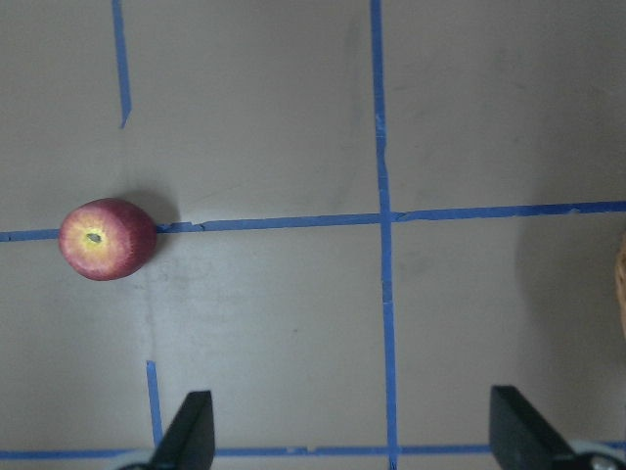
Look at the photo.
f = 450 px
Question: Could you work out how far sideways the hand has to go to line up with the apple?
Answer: Roughly 19.0 centimetres left.

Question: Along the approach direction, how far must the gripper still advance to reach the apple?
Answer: About 23.5 centimetres.

